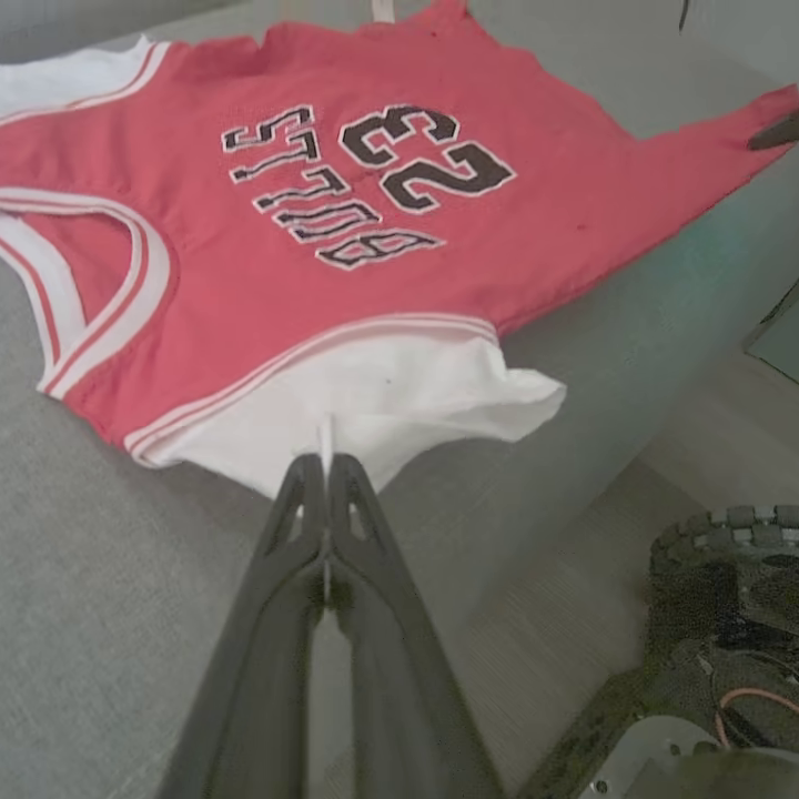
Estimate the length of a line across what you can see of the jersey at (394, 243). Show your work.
True size ≈ 36.0 cm
Edges: (28, 292), (717, 201)
Size in the image = √((717 - 28)² + (292 - 201)²) = 695 px
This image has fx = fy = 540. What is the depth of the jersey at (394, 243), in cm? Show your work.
Distance = focal length × true size / size in the image = 540 × 36.0 / 695 = 28.0 cm
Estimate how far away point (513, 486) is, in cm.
26.5
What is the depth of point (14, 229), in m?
0.282
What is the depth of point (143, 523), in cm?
21.8
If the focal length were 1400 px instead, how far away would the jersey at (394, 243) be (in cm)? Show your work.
Distance = focal length × true size / size in the image = 1400 × 36.0 / 695 = 72.5 cm
